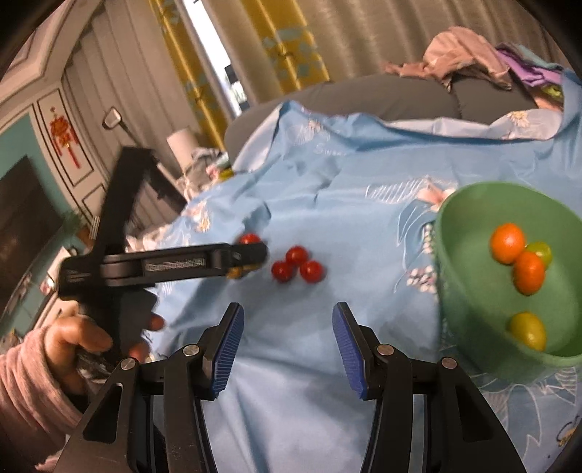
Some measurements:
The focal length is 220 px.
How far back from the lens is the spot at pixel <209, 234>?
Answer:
around 44.6 centimeters
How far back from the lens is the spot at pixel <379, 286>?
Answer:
around 21.9 centimeters
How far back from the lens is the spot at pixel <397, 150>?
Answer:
around 46.4 centimeters
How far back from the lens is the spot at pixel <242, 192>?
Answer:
around 53.3 centimeters
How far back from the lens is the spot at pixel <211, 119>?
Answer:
around 107.0 centimeters
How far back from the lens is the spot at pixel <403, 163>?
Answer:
around 39.9 centimeters
